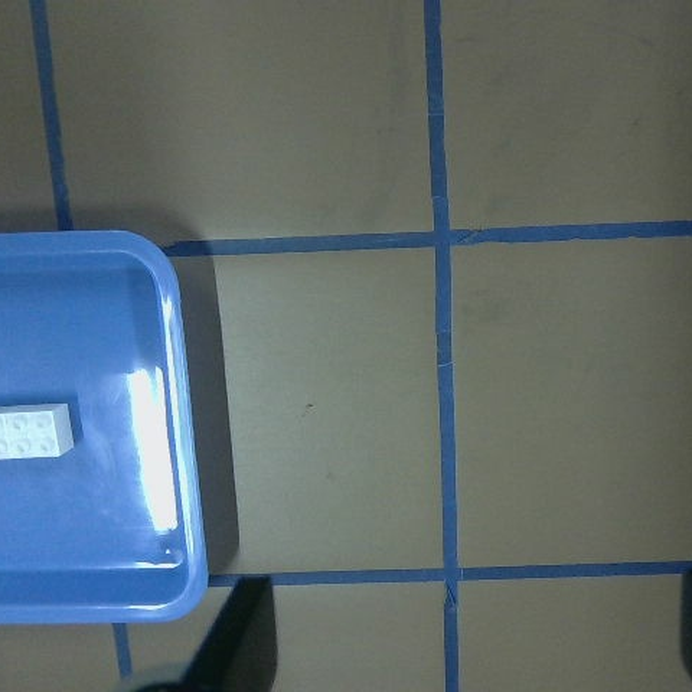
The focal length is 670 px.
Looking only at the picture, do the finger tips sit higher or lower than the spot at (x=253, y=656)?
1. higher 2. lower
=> 1
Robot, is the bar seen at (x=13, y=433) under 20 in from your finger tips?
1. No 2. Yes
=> 2
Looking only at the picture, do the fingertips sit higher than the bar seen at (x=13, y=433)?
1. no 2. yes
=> 1
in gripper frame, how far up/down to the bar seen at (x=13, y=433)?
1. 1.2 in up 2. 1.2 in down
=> 2
